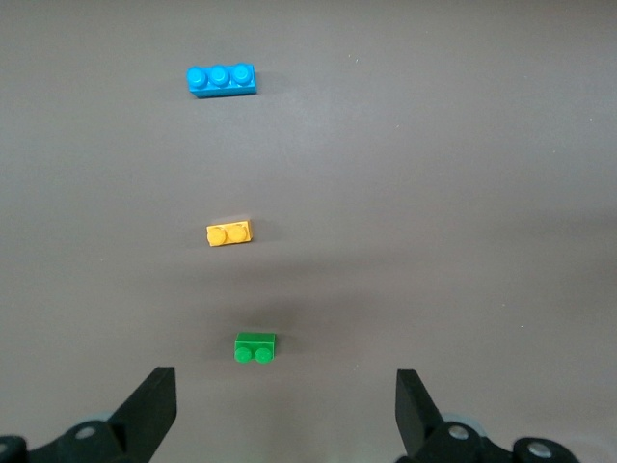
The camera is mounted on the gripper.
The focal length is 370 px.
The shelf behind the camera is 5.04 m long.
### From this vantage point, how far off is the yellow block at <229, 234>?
~22.1 in

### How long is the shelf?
The shelf is 5.04 m long.

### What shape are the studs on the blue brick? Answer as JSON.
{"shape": "round"}

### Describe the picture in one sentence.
Three toy bricks, one blue, one yellow and one green, lie spaced out on a plain grey surface, with two black gripper fingers at the bottom.

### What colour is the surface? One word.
Grey

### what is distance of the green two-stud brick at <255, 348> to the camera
~23.6 in

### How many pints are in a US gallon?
Eight pints

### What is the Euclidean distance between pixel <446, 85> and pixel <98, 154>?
~21.9 in

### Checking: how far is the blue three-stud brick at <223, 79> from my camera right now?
~20.5 in

